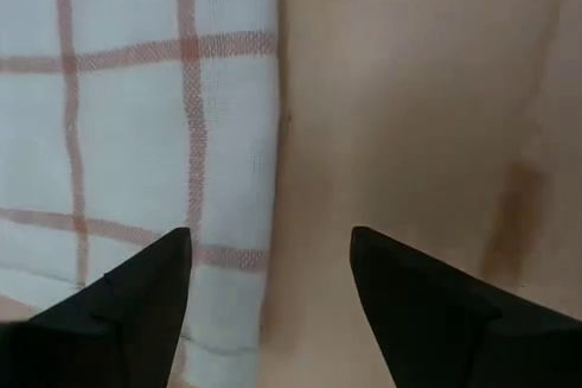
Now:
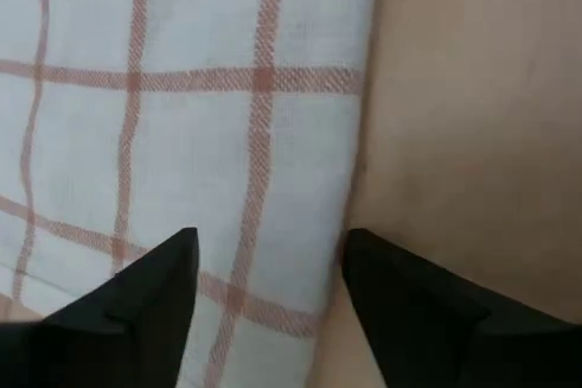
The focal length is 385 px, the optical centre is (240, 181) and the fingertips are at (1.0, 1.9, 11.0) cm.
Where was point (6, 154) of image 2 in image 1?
out of view
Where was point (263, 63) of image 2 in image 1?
[187, 33]
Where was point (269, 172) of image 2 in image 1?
[207, 133]
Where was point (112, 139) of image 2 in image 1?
[56, 122]
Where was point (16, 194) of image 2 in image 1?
out of view
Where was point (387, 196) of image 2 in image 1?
[312, 146]
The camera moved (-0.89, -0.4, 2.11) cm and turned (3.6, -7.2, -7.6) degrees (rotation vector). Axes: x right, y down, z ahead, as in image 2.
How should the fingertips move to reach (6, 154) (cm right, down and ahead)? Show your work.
In image 1: out of view, so can't triangulate
Depth ≈ 17.9 cm
Right of the camera = (x - centre x) * depth / focal length = (6 - 240) * 17.9 / 385 = -10.9 cm
Down from the camera = (y - centre y) * depth / focal length = (154 - 181) * 17.9 / 385 = -1.3 cm
From the fingertips = (right, down, depth) - fingertips = (-10.9, -1.3, 17.9) - (1.0, 1.9, 11.0) = (-11.9, -3.2, 6.9) cm
Is that point where the fingertips would close? no
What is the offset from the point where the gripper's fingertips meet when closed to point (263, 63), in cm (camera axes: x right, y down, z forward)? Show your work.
In image 1: (187, 33)
Lens distortion: small
With the camera's turn undone = (187, 33) rotated by (-3.6, 7.2, 7.6) degrees = (254, 59)
Disparity in x = 254 - 263 = -9 px, too small to triangulate
Depth ≈ 11.9 cm
Right of the camera = (x - centre x) * depth / focal length = (263 - 240) * 11.9 / 385 = 0.7 cm
Down from the camera = (y - centre y) * depth / focal length = (63 - 181) * 11.9 / 385 = -3.6 cm
From the fingertips = (right, down, depth) - fingertips = (0.7, -3.6, 11.9) - (1.0, 1.9, 11.0) = (-0.3, -5.5, 0.9) cm
Is that point where the fingertips would close? no
